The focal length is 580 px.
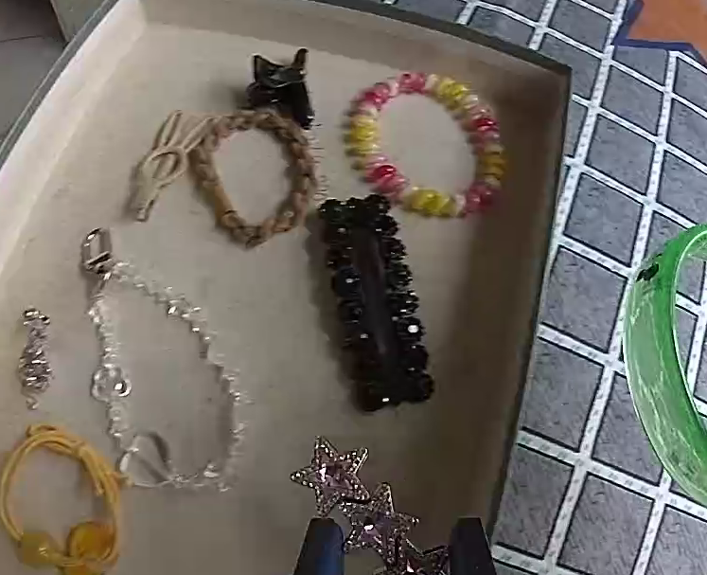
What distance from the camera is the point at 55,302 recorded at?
0.218 meters

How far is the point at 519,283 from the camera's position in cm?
21.3

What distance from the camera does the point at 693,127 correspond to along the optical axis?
0.929 ft

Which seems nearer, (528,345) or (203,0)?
(528,345)

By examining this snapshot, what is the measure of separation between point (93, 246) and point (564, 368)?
0.199 metres

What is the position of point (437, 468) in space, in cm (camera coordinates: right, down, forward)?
(3.0, 6.5, 20.1)

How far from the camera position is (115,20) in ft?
0.815

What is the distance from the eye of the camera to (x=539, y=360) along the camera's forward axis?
0.222 m

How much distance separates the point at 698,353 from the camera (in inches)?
9.03

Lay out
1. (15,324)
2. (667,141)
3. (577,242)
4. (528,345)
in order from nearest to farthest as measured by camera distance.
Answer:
(528,345)
(15,324)
(577,242)
(667,141)

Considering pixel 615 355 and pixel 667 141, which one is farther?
pixel 667 141

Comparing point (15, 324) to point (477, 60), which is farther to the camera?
point (477, 60)

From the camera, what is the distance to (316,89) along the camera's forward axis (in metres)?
0.259

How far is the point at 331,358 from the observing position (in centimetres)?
21.4

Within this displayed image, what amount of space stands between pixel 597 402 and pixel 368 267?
0.348ft

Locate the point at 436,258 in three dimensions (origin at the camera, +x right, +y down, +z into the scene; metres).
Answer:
(0.033, -0.012, 0.233)

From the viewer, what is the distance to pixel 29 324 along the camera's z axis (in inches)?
8.41

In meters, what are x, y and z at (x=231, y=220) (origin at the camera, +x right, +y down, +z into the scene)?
(-0.049, -0.028, 0.229)

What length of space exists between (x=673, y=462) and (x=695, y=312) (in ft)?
0.463

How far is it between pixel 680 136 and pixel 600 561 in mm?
227

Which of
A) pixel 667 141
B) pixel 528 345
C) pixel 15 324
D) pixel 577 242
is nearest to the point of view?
pixel 528 345

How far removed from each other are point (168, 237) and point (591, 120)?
0.209m

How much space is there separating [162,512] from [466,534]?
0.129 m
